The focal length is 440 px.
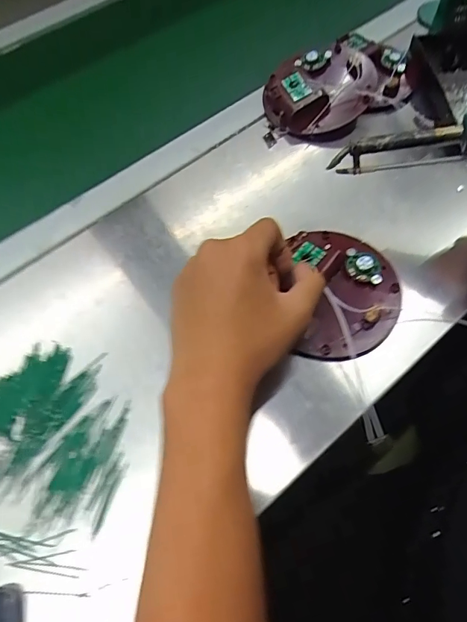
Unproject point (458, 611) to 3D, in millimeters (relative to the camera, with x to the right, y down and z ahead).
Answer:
(164, 220, 321)

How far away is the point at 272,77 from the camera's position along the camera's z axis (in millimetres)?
484

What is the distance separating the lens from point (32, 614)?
27.9 cm

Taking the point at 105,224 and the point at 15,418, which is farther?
the point at 105,224

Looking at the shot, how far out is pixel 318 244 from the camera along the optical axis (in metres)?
0.380

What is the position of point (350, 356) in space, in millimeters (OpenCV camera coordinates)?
(94, 37, 350)

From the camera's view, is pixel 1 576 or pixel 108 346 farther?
pixel 108 346

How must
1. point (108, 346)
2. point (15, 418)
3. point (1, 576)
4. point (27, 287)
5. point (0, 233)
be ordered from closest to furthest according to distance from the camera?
point (1, 576) < point (15, 418) < point (27, 287) < point (108, 346) < point (0, 233)

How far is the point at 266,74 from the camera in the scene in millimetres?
495

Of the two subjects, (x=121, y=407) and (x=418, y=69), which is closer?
(x=121, y=407)

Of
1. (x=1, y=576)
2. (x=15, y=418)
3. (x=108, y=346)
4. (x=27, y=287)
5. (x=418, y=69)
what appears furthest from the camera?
(x=418, y=69)

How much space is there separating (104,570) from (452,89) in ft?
1.846

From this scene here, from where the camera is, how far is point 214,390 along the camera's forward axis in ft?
0.900

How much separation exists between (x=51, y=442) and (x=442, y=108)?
0.494 meters

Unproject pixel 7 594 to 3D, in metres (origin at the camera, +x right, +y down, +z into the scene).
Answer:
(-0.147, 0.184, 0.285)

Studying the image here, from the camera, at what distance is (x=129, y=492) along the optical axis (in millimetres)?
312

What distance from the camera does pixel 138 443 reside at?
32.6cm

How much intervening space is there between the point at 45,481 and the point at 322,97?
0.441 m

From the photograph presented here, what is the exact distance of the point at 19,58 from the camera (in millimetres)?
531

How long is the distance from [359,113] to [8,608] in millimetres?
519

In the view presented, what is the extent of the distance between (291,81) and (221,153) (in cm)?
10.5

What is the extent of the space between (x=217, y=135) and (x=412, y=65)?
0.788ft

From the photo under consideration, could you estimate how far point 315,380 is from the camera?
0.345 m
